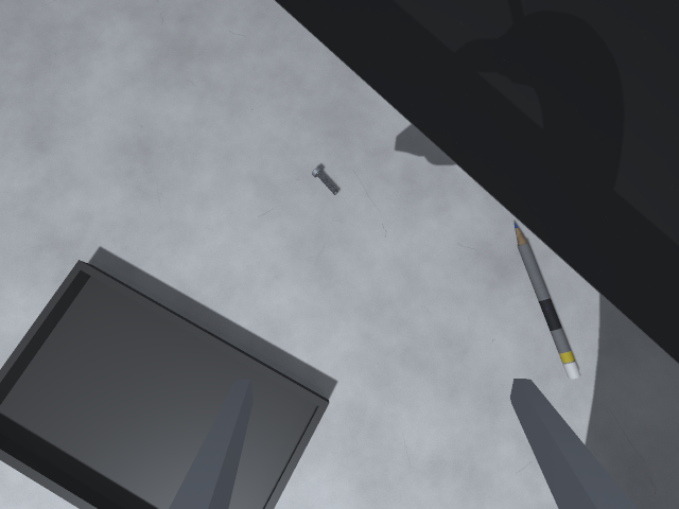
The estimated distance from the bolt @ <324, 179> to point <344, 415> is 191 mm.
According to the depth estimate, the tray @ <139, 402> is 320 mm from the camera.
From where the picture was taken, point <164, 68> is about 385 mm away.
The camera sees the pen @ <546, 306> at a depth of 346 mm.
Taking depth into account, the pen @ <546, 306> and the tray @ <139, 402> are 327 mm apart.
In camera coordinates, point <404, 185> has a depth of 372 mm.
